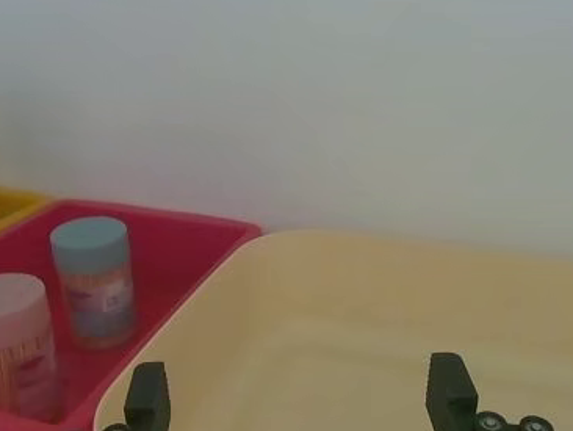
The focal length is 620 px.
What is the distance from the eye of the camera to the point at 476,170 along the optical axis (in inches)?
15.88

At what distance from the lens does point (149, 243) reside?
0.472 m

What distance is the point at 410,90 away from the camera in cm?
39.8

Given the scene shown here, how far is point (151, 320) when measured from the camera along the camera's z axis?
443mm

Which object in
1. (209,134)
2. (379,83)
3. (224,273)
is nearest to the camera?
(224,273)

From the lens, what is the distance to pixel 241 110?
439 mm

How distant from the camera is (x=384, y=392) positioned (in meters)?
0.384

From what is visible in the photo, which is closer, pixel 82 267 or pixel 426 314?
pixel 82 267

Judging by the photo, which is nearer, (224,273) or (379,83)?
(224,273)

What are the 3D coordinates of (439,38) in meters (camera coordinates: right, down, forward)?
(0.092, -0.106, 0.380)

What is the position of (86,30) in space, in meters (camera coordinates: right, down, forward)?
(-0.146, -0.134, 0.455)

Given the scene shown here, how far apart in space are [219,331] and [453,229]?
17.4cm

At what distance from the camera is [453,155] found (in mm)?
405

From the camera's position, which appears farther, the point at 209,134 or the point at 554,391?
the point at 209,134

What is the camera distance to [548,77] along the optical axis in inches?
14.52

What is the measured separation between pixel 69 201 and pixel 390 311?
0.881 ft

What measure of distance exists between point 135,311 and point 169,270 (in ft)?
0.169

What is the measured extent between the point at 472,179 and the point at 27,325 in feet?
0.932

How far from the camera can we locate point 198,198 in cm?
47.5

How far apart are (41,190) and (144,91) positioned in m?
0.139

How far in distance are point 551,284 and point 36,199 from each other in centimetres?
39.3

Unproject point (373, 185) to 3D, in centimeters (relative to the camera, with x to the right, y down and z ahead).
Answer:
(6.0, -2.0, 43.0)

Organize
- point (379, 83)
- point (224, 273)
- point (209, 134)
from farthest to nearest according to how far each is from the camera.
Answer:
point (209, 134), point (379, 83), point (224, 273)
